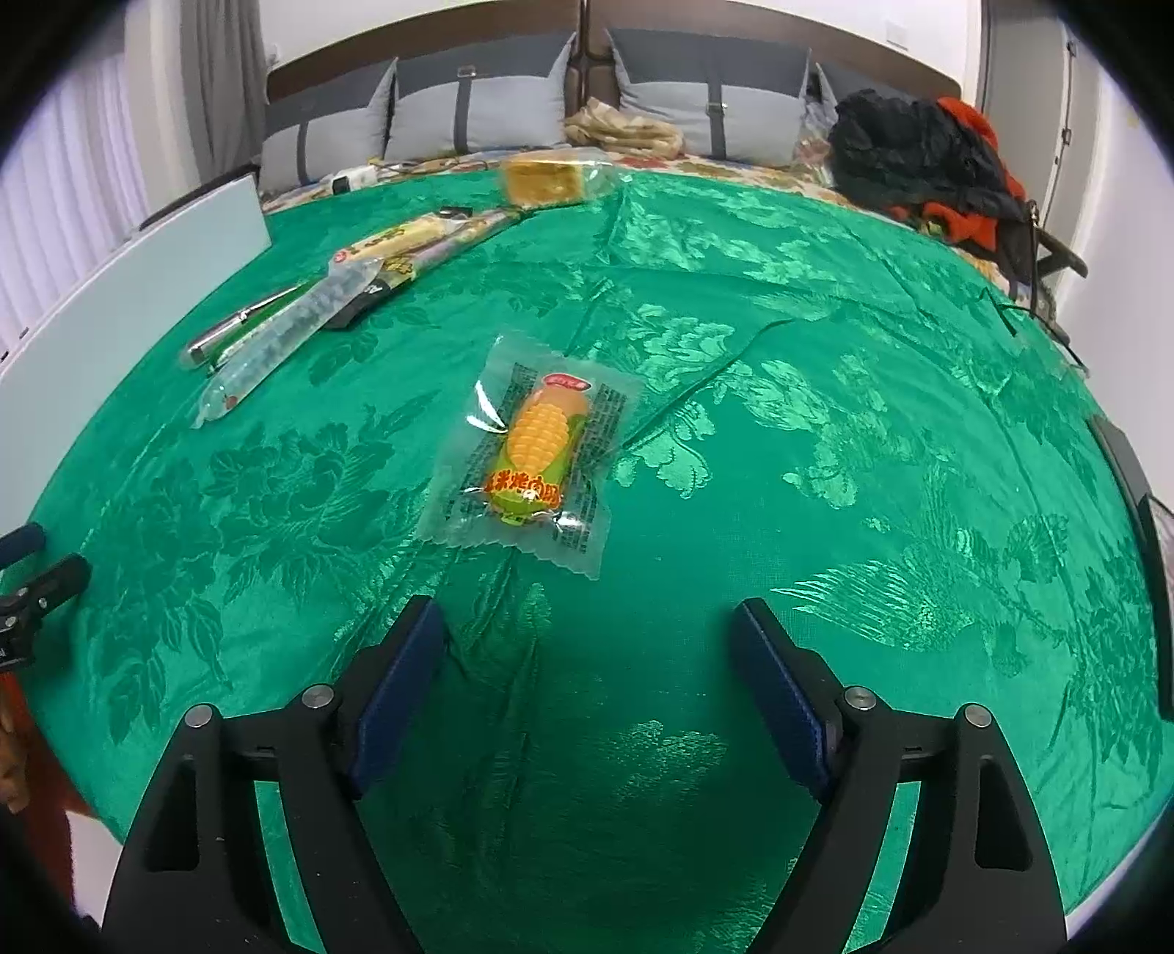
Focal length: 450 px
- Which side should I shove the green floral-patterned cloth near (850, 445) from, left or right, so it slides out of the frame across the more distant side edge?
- right
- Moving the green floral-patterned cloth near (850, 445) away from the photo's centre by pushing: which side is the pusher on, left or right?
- left
